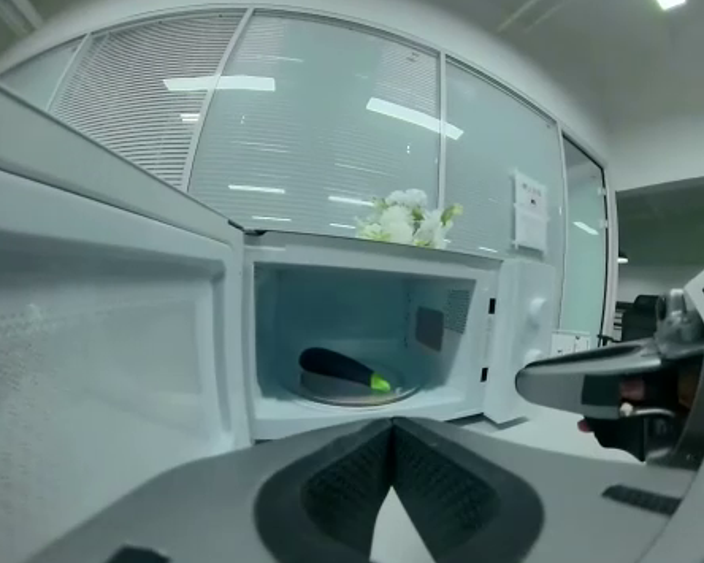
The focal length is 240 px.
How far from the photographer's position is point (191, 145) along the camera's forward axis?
84.0 cm

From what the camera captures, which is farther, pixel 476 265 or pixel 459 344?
pixel 459 344

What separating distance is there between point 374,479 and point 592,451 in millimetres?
354

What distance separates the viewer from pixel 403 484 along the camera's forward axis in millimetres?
83

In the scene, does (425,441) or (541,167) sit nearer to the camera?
(425,441)

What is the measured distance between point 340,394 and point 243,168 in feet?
3.021

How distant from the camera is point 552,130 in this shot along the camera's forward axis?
126.9 centimetres

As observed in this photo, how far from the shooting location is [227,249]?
0.644 ft

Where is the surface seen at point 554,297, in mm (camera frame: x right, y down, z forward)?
(299, 18, 281)

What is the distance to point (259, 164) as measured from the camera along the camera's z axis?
35.19 inches

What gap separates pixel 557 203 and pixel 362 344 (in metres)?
1.689

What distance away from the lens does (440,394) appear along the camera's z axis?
32.2 cm

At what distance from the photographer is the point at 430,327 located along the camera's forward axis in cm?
41.3

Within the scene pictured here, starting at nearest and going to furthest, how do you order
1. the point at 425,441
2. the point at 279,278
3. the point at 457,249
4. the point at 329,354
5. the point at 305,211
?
the point at 425,441 < the point at 329,354 < the point at 279,278 < the point at 305,211 < the point at 457,249

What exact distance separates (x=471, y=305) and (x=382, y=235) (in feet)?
0.538

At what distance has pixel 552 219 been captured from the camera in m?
1.242

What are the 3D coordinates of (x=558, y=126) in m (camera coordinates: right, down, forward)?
(1.523, -1.263, 1.274)

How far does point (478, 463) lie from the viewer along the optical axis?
56 millimetres

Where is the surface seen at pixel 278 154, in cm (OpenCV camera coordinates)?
(-30.1, -50.5, 90.6)

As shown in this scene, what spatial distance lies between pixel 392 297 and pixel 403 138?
84.3cm

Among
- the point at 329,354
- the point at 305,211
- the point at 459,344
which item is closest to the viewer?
the point at 459,344

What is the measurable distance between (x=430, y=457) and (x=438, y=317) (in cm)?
34.0

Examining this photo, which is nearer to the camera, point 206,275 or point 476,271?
point 206,275
